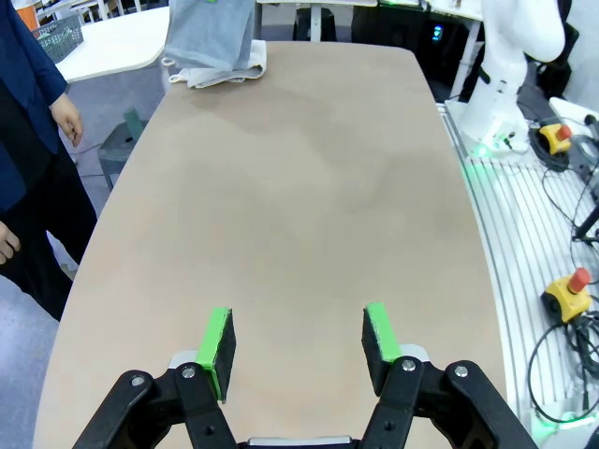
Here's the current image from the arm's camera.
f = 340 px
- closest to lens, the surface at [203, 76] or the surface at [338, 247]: The surface at [338, 247]
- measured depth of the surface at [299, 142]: 0.577m
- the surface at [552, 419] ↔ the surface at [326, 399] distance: 0.412m
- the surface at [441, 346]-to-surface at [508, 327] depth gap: 0.143m
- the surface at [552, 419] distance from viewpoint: 0.382m
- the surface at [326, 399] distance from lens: 0.343m
